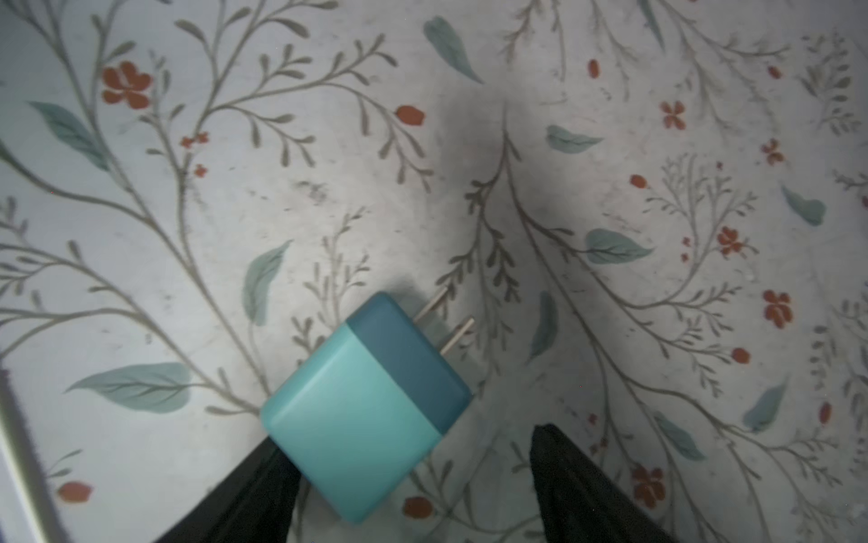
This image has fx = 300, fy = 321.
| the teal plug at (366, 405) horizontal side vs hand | Left. |
